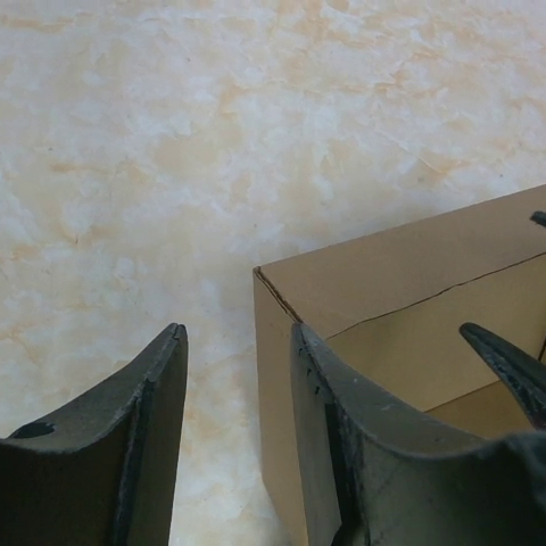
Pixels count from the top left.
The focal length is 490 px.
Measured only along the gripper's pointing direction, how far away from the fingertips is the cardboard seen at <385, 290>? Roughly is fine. 2 inches along the approach axis.
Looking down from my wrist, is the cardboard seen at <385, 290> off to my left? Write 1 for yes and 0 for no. 0
